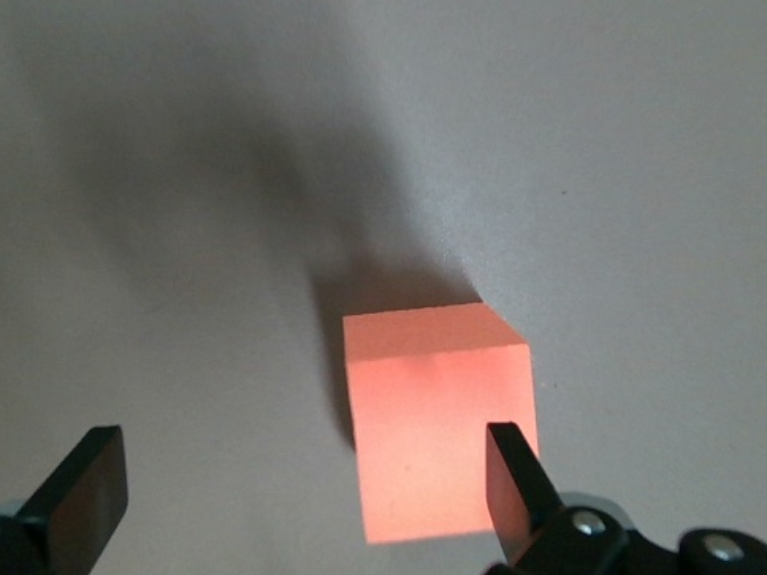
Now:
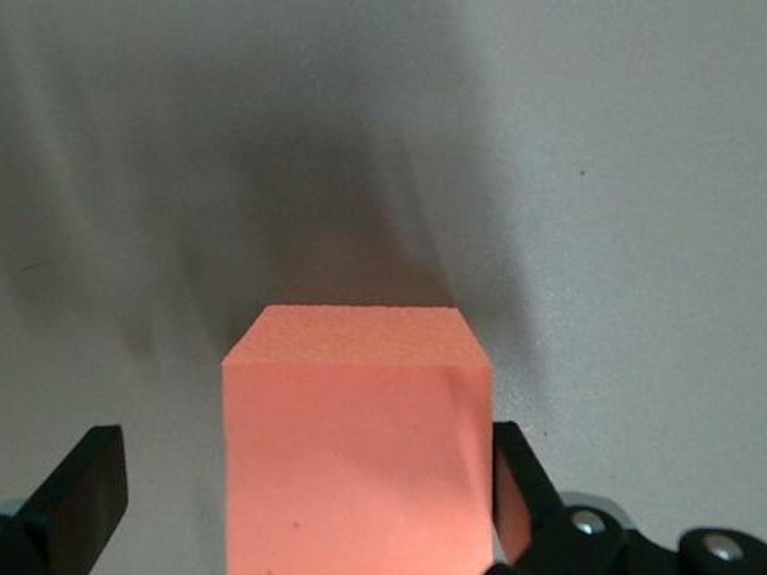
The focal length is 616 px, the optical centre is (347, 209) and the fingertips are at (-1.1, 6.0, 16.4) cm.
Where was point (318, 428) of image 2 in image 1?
[415, 402]
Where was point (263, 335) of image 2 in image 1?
[358, 340]
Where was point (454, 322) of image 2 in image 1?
[487, 314]
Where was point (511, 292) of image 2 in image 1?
[521, 286]
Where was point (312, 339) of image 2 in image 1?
[395, 338]
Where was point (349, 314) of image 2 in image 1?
[408, 316]
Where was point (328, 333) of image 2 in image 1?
[403, 332]
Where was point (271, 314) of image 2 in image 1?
[351, 323]
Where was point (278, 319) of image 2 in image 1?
[359, 326]
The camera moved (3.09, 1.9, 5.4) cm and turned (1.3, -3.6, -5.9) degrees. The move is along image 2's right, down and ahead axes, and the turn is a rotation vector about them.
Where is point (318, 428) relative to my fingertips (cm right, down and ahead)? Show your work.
Same point in image 1: (415, 402)
Lens distortion: small
With the camera's turn undone = (415, 402) rotated by (-1.3, 3.6, 5.9) degrees = (434, 427)
Shift in x = 434 - 318 = 116 px
Pixels from centre = 434 - 347 = 87 px
Depth = (focal length × move right - pixels from centre × move ahead) / shift = (616 × 3.09 - 87 × 5.4) / 116 = (1903.44 - 469.8) / 116 = 1433.64 / 116 = 12.4 cm
Right of the camera = (x - centre x) × depth / focal length = (318 - 347) × 12.4 / 616 = -0.6 cm
Down from the camera = (y - centre y) × depth / focal length = (428 - 209) × 12.4 / 616 = 4.4 cm
From the fingertips = (right, down, depth) - fingertips = (-0.6, 4.4, 12.4) - (-1.1, 6.0, 16.4) = (0.5, -1.6, -4.0) cm
Would the fingertips close on that exact spot? no
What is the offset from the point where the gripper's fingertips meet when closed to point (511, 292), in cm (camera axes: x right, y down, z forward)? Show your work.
Same point in image 1: (521, 286)
Lens distortion: small
With the camera's turn undone = (521, 286) rotated by (-1.3, 3.6, 5.9) degrees = (554, 322)
Shift in x = 554 - 511 = 43 px
Pixels from centre = 554 - 347 = 207 px
Depth = (focal length × move right - pixels from centre × move ahead) / shift = (616 × 3.09 - 207 × 5.4) / 43 = (1903.44 - 1117.8) / 43 = 785.64 / 43 = 18.3 cm
Right of the camera = (x - centre x) × depth / focal length = (511 - 347) × 18.3 / 616 = 4.9 cm
Down from the camera = (y - centre y) × depth / focal length = (292 - 209) × 18.3 / 616 = 2.5 cm
From the fingertips = (right, down, depth) - fingertips = (4.9, 2.5, 18.3) - (-1.1, 6.0, 16.4) = (6.0, -3.5, 1.9) cm
Would the fingertips close on that exact spot? no
